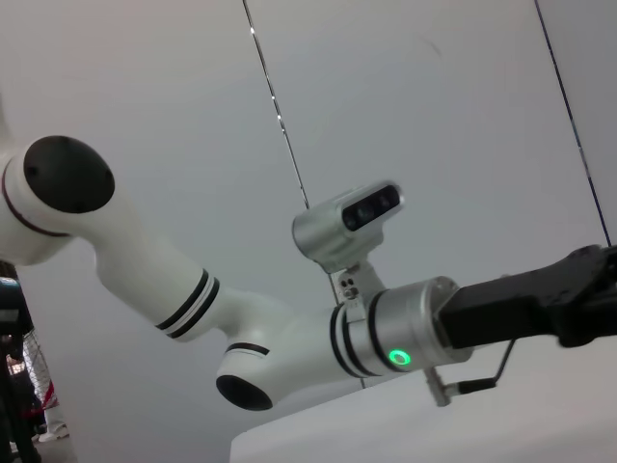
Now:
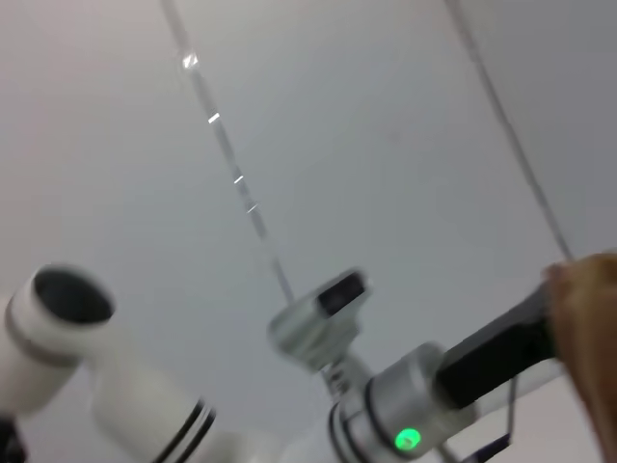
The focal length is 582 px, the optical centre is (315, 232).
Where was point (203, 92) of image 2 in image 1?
out of view
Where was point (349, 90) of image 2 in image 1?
out of view
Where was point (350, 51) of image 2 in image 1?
out of view
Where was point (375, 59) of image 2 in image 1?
out of view
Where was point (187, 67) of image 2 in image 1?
out of view
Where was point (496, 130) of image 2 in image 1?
[549, 55]
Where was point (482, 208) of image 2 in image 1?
[520, 137]
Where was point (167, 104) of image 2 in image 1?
out of view
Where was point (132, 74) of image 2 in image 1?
out of view
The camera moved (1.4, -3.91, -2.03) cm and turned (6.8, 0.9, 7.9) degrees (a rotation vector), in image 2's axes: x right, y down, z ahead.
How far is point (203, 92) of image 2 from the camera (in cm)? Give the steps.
Match in image 1: out of view, so can't triangulate
Depth by eye ≈ 86.2 cm
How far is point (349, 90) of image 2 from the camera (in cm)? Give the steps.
Match in image 1: out of view, so can't triangulate
Depth by eye ≈ 88.5 cm
